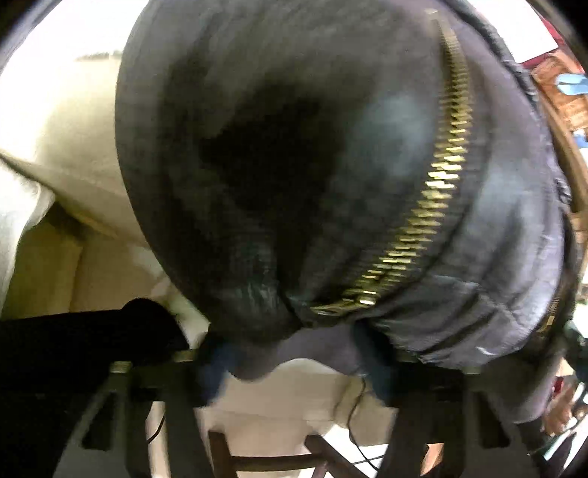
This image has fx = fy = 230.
Tell me: the spot at (259, 272) or the spot at (107, 270), which is nearer the camera?
The spot at (259, 272) sits closer.

Would you say the spot at (377, 373) or the spot at (302, 180) is farther from the camera?
The more distant is the spot at (377, 373).

depth from camera for the spot at (405, 245)
I'd estimate 6.6cm.

Less than 2cm between the lens and the spot at (283, 136)?
No

What's the distance from my viewpoint to the spot at (172, 190)?
Close to 6.3cm.

Between the spot at (283, 136) and the spot at (302, 180), what's the distance?
Looks like 1.3cm.

